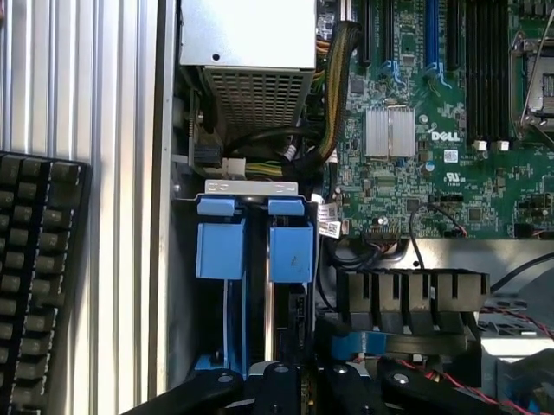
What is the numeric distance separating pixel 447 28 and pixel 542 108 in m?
0.11

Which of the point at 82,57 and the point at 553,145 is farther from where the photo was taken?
the point at 82,57

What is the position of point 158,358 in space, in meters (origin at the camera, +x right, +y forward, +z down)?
(-0.050, 0.143, 0.062)

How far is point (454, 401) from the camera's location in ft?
0.29

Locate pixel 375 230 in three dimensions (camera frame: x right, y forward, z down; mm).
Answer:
(86, 297, 16)

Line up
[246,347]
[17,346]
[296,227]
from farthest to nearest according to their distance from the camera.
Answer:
[17,346], [246,347], [296,227]

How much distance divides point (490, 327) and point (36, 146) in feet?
1.32

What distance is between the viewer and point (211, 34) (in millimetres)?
153

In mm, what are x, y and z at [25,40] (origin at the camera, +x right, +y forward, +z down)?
(-233, 314, -160)

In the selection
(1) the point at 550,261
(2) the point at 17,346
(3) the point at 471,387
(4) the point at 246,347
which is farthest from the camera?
(1) the point at 550,261

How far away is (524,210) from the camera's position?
30.6 cm

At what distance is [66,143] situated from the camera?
313mm

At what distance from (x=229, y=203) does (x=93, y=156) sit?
222 mm

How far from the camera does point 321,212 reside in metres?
0.24

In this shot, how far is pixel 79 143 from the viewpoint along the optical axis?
1.029 feet

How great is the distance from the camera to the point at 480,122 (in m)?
0.30

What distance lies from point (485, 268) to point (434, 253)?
0.165 ft

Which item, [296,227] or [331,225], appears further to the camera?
[331,225]

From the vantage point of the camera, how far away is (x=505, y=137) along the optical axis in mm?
299

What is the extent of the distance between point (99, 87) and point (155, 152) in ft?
0.73

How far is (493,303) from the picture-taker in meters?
0.31

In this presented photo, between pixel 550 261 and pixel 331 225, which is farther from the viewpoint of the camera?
pixel 550 261

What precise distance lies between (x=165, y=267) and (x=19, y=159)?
0.22 meters
